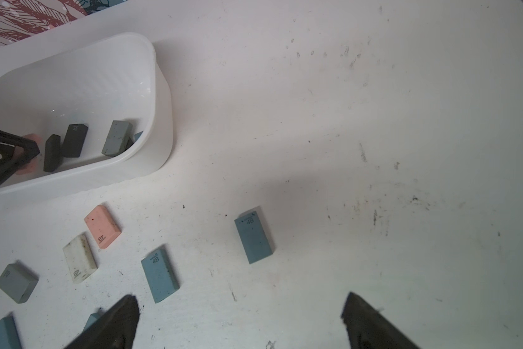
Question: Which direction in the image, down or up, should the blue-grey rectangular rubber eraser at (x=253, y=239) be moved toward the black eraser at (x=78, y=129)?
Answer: Up.

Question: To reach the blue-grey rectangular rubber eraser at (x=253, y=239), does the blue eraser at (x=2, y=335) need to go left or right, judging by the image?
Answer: Right.

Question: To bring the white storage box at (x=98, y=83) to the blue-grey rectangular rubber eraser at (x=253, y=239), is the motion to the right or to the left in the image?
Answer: Right.

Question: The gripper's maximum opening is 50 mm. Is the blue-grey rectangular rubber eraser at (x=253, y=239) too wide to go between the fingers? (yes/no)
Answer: No.

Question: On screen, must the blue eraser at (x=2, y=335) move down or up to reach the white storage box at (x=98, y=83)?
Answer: Up.

